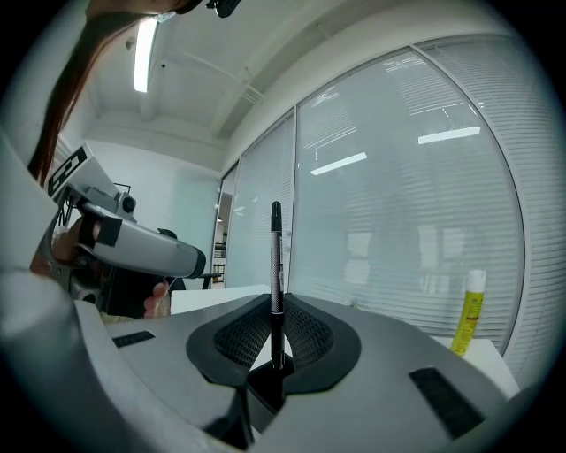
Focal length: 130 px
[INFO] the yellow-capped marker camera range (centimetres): No yellow-capped marker visible.
[INFO] pixel of the marker: (276,244)
[INFO] distant one of the spot at (240,149), the spot at (294,302): spot at (240,149)
